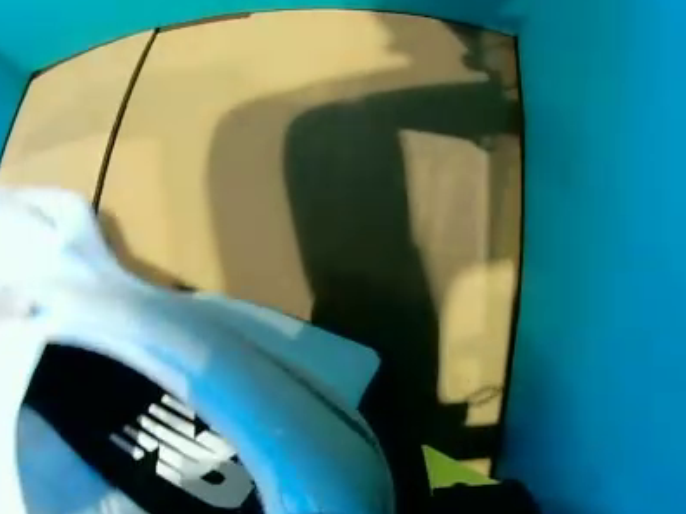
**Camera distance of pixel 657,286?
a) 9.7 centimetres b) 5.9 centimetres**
b)

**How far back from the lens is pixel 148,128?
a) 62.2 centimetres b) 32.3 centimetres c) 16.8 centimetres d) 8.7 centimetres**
c)

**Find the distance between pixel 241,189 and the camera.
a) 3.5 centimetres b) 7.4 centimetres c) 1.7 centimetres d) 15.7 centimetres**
d)

